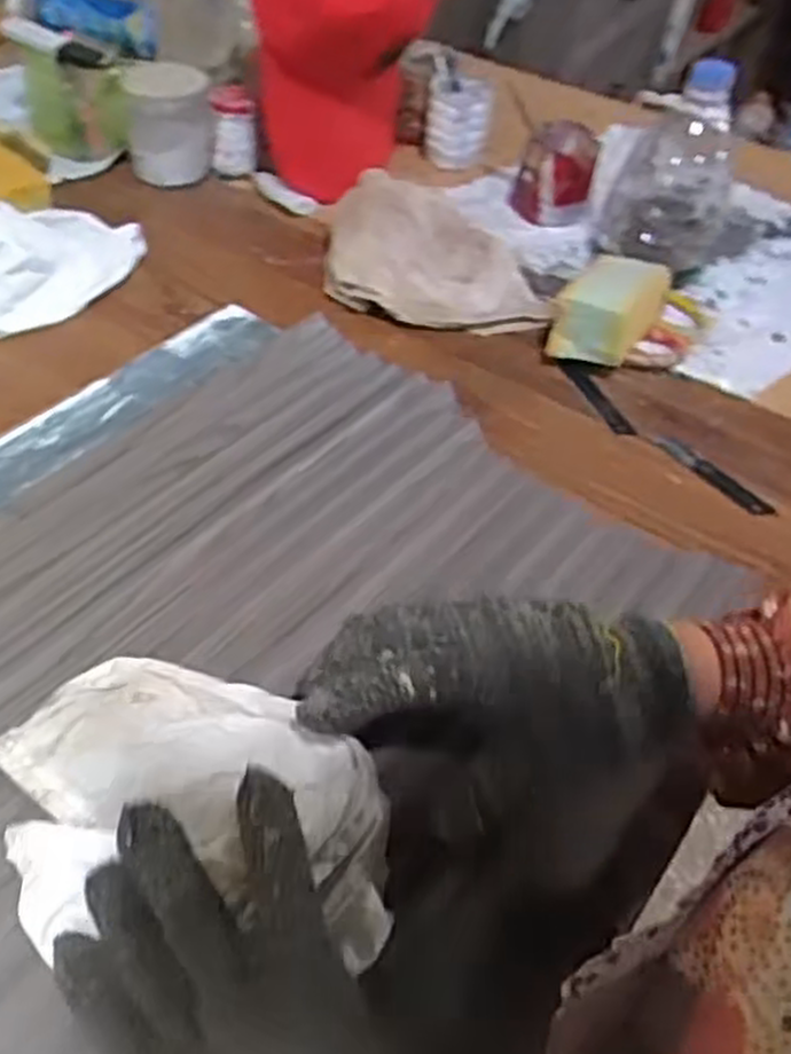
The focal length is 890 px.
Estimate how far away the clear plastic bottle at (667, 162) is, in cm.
77.3
